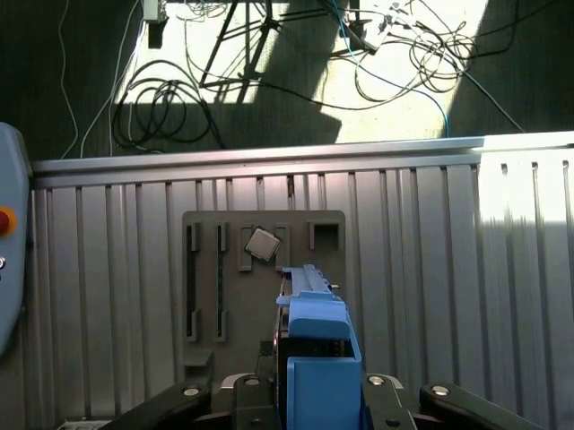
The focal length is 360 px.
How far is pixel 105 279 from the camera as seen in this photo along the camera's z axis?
1.513 ft

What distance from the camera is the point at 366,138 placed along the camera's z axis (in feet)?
4.310

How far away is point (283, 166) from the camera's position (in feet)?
1.512

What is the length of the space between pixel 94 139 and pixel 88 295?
1.069 metres

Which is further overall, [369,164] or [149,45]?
[149,45]

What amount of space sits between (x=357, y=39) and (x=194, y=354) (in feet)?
4.175

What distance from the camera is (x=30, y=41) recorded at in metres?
1.358

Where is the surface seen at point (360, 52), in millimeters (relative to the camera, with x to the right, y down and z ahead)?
(272, -625, 1315)

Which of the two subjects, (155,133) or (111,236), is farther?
(155,133)

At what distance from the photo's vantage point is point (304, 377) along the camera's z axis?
0.105 m

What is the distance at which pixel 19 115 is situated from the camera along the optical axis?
4.424ft

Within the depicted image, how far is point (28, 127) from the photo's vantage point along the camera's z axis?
4.417 feet

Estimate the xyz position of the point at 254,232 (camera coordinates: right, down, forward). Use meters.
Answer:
(-0.040, 0.016, 0.439)

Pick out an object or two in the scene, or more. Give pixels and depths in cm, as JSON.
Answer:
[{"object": "floor", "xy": [180, 99], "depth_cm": 131.9}, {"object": "grey holder plate", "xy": [261, 270], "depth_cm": 44.7}, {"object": "small square chip", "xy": [262, 243], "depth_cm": 43.9}]

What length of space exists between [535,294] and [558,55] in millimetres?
1282

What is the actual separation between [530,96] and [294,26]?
91.0cm

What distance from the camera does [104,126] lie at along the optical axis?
1.332 meters
